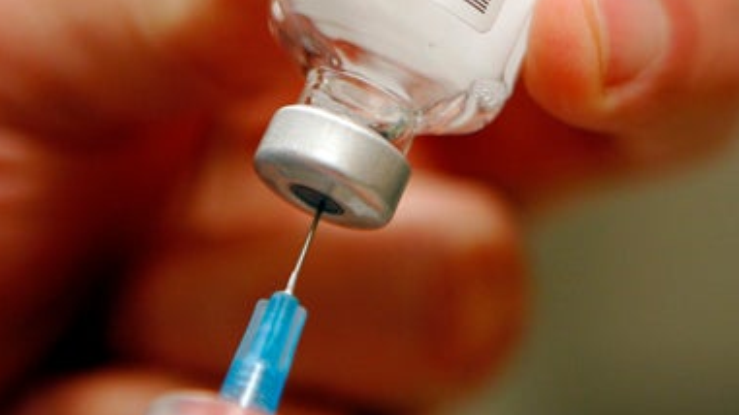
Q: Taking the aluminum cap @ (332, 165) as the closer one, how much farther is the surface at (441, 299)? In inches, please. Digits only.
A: 3
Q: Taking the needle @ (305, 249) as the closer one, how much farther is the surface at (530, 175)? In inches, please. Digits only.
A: 3
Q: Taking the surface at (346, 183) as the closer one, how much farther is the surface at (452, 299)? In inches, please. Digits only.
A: 3
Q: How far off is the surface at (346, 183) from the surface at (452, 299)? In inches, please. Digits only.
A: 3
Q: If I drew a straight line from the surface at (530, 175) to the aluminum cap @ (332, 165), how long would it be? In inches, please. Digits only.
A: 4
